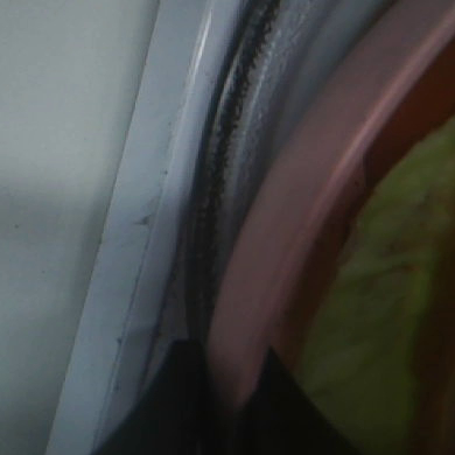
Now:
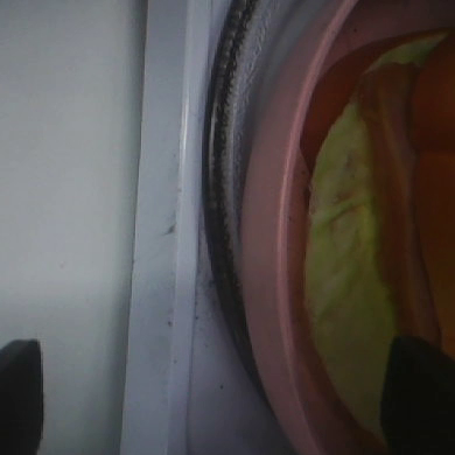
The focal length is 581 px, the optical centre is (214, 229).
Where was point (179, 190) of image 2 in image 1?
[165, 172]
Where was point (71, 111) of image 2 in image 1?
[59, 34]
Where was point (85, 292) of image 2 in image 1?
[41, 264]
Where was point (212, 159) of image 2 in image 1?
[218, 139]
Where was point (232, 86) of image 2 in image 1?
[265, 44]
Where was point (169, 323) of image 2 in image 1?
[121, 340]
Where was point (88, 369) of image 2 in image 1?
[29, 355]
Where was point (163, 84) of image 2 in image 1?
[176, 22]
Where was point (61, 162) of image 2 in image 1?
[34, 98]
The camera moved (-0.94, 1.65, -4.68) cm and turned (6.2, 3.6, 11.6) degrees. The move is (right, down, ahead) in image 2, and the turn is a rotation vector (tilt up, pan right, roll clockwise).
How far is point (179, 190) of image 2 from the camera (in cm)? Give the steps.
In image 1: (165, 172)
Lens distortion: small
Corrected for the turn = (165, 172) rotated by (-6.2, -3.6, -11.6) degrees = (124, 249)
Disparity in y = 249 − 190 = 59 px
Pixels from centre = 249 − 229 = 20 px
Depth = (focal length × move down − pixels from centre × move ahead) ÷ disparity = (581 × 1.65 − 20 × (-4.68)) ÷ 59 = (958.65 − (-93.6)) ÷ 59 = 1052.25 ÷ 59 = 17.8 cm
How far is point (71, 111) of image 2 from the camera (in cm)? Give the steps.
In image 1: (59, 34)
Lens distortion: small
Corrected for the turn = (59, 34) rotated by (-6.2, -3.6, -11.6) degrees = (-6, 136)
Disparity in x = -6 − 71 = -77 px
Pixels from centre = -6 − 214 = -220 px
Depth = (focal length × move right − pixels from centre × move ahead) ÷ disparity = (581 × (-0.94) − (-220) × (-4.68)) ÷ (-77) = (-546.14 − 1029.6) ÷ (-77) = -1575.74 ÷ (-77) = 20.5 cm
